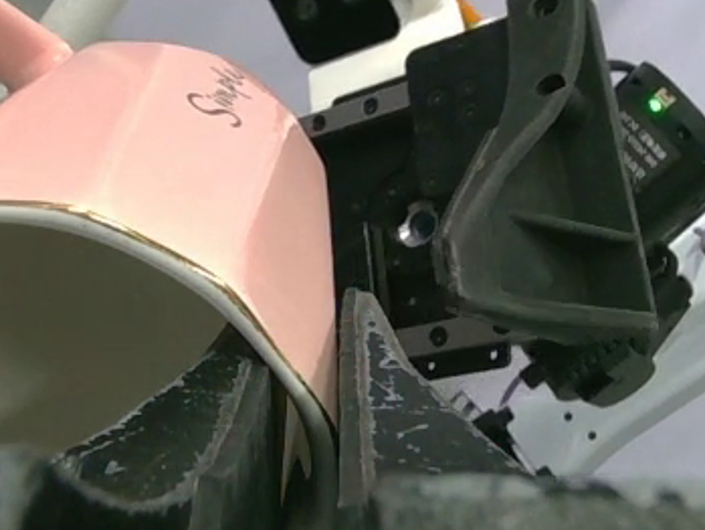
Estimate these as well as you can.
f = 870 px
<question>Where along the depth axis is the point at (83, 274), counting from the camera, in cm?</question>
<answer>The depth is 15.1cm.</answer>
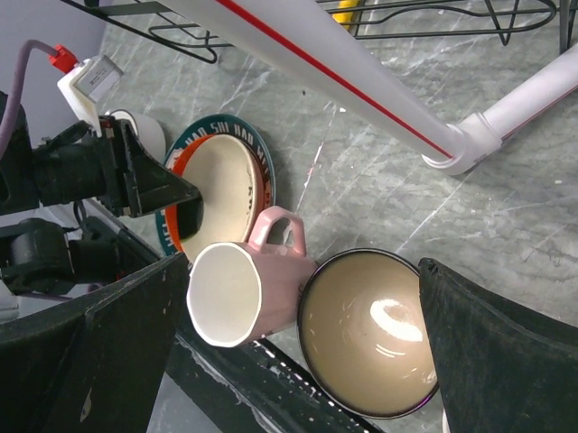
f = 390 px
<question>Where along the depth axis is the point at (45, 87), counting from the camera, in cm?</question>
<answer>The depth is 70.9cm.</answer>
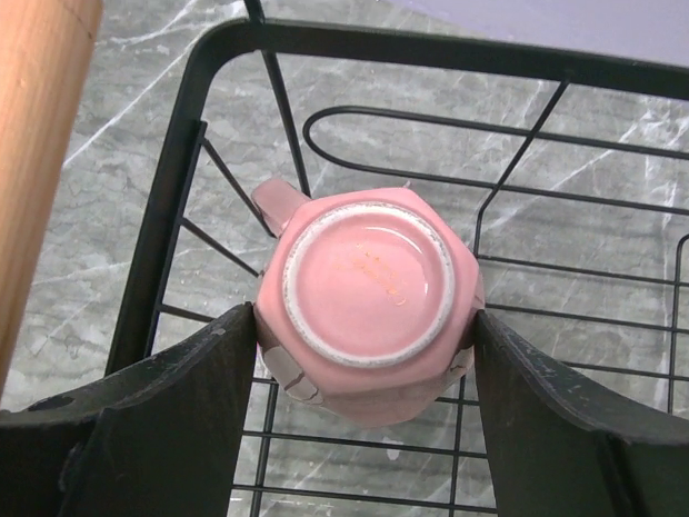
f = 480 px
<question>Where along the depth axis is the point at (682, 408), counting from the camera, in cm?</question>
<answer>The depth is 26.3cm.</answer>
